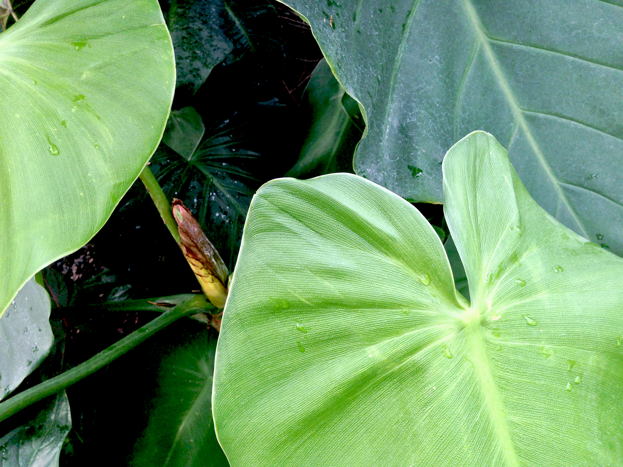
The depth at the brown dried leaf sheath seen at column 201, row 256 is 49 centimetres.
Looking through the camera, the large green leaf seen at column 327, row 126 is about 64 centimetres away.
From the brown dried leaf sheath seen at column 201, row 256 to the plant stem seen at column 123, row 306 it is 14 centimetres.
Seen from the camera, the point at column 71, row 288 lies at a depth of 70 centimetres.
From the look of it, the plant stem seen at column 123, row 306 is 58 centimetres from the camera.
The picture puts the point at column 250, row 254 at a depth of 35 centimetres.
